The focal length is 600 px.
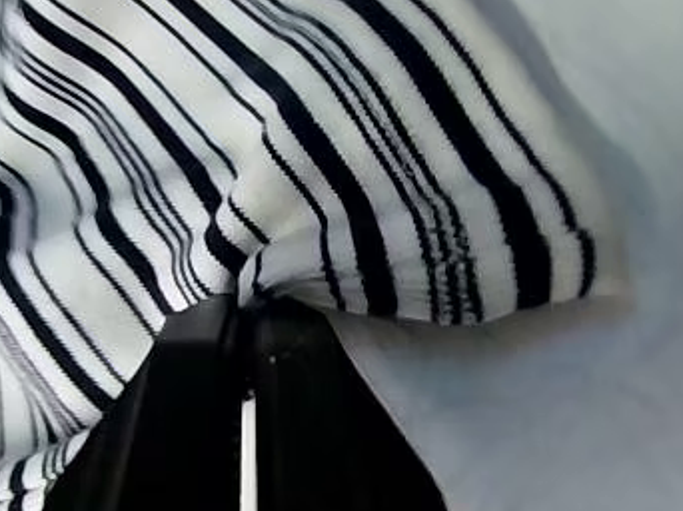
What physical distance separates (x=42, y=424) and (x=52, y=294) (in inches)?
1.12

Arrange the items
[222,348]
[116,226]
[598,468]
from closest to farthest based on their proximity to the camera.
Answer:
[222,348] < [598,468] < [116,226]

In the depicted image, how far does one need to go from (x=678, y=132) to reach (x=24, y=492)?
0.440 ft

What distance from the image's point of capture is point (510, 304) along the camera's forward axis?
0.09m

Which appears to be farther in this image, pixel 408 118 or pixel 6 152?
pixel 6 152

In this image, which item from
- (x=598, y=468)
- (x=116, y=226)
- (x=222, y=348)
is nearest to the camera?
(x=222, y=348)

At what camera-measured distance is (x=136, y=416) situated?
63 mm

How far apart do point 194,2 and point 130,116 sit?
2.6 centimetres

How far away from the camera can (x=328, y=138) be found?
9.9 cm

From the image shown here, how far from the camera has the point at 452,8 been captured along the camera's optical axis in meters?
0.10

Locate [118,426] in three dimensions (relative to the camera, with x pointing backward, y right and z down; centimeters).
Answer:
(-6.2, -2.4, 1.9)

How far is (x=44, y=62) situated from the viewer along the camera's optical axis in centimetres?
13.1

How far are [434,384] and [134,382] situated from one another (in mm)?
51

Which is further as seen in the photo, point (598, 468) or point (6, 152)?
point (6, 152)

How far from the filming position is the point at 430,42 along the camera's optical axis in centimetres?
9.9

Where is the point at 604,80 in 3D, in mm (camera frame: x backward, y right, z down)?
(-101, 40, -27)

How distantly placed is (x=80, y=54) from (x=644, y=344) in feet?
0.40

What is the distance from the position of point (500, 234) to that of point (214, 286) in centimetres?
4.6

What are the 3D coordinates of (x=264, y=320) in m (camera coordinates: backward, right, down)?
(-0.077, -0.010, 0.008)

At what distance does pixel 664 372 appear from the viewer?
0.10m

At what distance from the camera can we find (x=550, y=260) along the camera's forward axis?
0.09 metres

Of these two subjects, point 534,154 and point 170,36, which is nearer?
point 534,154

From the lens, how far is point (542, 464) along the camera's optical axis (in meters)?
0.10
